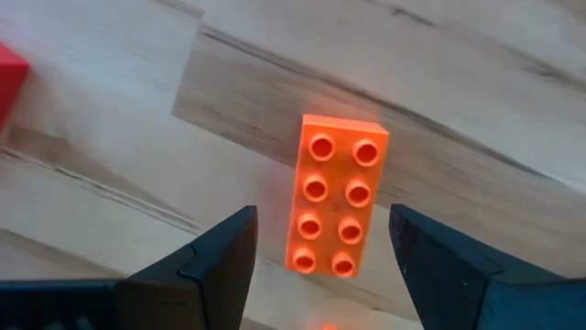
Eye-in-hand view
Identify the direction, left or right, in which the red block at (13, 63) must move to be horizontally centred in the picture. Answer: Right.
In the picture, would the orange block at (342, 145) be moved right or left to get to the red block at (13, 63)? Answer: Left.
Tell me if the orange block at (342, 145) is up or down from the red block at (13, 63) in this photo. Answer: Down.
